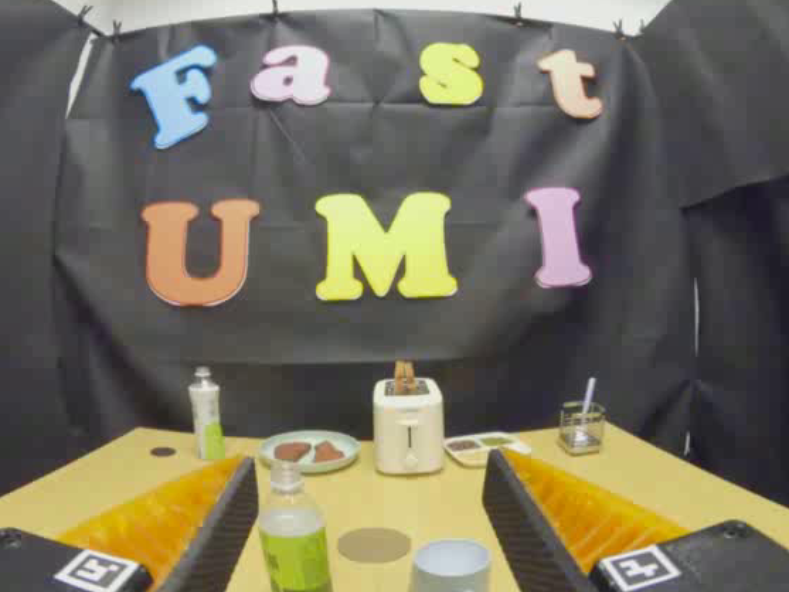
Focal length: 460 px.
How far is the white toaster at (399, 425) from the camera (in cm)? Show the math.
True span ~ 12.0 cm
Opposite edges: (374, 427), (442, 424)
Span in the image = sqrt((442 - 374)**2 + (427 - 424)**2) = 68 px
Depth = focal length * true span / span in the image = 460 * 12.0 / 68 = 81.2 cm
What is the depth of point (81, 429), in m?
1.002
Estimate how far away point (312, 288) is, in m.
1.112
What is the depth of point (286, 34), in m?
1.206
